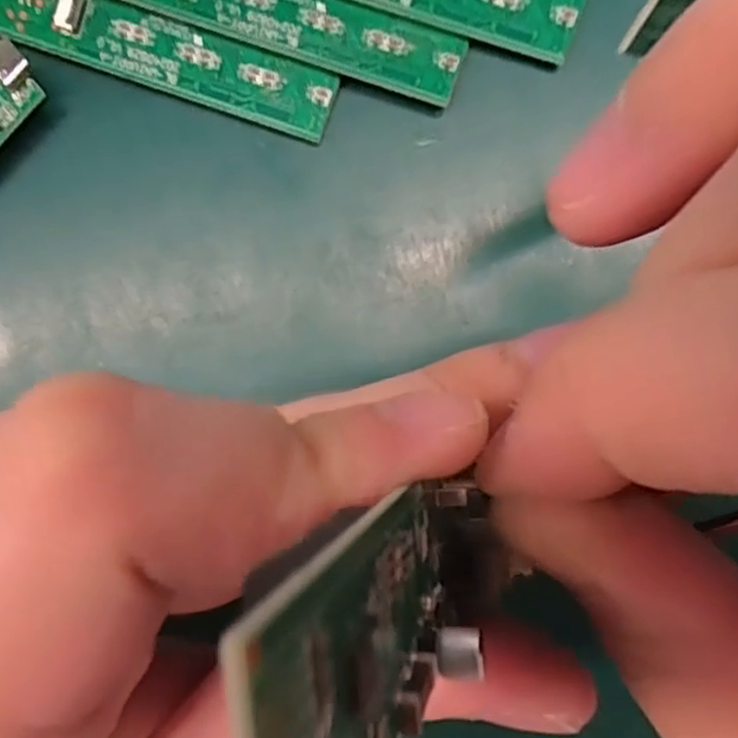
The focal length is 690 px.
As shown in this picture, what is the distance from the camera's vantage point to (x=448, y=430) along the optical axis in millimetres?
66

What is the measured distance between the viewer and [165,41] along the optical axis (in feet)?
0.524

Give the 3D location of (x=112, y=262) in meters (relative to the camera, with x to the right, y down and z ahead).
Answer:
(-0.060, -0.024, 0.159)

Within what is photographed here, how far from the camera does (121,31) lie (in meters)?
0.159

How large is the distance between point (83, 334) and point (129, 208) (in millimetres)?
31

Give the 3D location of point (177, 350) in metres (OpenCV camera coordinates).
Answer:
(-0.045, -0.004, 0.156)

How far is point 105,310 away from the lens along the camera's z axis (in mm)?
156

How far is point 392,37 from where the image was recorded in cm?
16.1

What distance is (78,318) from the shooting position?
156 mm

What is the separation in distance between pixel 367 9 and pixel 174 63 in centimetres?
4.2

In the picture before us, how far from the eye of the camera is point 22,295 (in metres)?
0.157

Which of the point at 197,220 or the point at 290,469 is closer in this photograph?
the point at 290,469

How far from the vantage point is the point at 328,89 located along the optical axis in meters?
0.161

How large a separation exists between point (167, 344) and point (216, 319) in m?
0.013

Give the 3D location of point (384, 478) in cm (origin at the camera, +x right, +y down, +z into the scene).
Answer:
(0.1, 1.0, 6.1)

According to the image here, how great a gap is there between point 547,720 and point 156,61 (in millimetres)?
151

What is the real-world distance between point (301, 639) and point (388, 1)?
157 mm

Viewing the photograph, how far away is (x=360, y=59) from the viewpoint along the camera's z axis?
16.0cm

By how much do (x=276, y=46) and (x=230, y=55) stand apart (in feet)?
0.033
